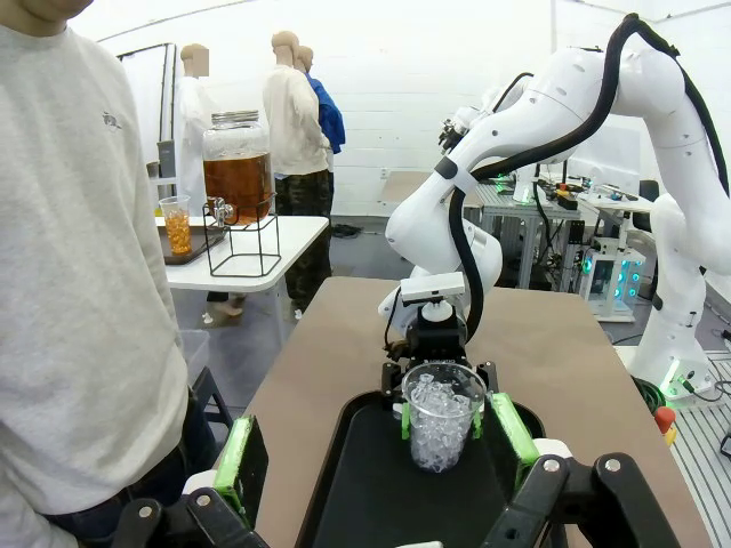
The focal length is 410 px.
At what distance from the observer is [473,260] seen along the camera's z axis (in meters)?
0.532

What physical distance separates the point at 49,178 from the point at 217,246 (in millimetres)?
869

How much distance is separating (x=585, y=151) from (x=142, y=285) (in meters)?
2.528

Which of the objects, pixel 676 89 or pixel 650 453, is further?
pixel 650 453

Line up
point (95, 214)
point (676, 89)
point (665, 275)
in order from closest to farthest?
point (95, 214) < point (676, 89) < point (665, 275)

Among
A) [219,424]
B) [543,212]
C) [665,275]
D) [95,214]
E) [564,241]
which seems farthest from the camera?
[564,241]

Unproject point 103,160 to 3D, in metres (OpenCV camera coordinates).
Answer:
(-0.260, -0.130, 0.320)

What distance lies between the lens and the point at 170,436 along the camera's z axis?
0.439 meters

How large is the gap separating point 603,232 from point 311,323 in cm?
268.3

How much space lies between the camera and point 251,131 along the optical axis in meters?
0.828

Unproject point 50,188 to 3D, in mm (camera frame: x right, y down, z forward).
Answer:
(-273, -91, 262)

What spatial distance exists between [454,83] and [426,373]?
12.726ft

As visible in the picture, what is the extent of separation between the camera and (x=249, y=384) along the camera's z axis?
1.906 m

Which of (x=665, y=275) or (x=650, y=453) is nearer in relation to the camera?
(x=650, y=453)

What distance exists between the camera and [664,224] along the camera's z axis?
0.670 m

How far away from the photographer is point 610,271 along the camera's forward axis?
2.430m

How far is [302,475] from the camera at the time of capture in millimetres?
439

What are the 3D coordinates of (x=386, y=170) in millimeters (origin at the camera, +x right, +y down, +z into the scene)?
(117, -1275, 4045)

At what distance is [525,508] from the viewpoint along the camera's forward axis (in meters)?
0.075

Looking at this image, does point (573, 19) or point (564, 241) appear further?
point (573, 19)

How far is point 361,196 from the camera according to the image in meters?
4.194

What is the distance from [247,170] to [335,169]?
11.234 ft

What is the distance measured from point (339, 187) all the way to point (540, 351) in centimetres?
375.2
